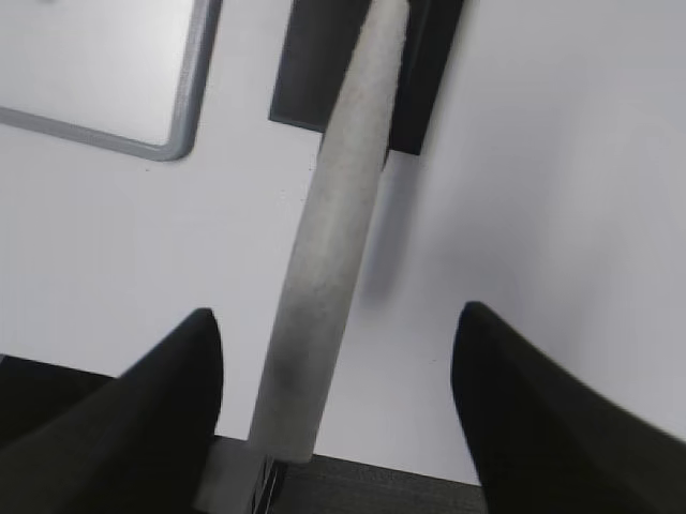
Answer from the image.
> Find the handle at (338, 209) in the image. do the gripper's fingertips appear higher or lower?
Lower
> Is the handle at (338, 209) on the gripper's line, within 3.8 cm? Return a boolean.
True
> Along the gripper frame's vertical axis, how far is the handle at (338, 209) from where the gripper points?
Up 2.7 cm
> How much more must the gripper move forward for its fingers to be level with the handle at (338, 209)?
Roughly 1.7 cm
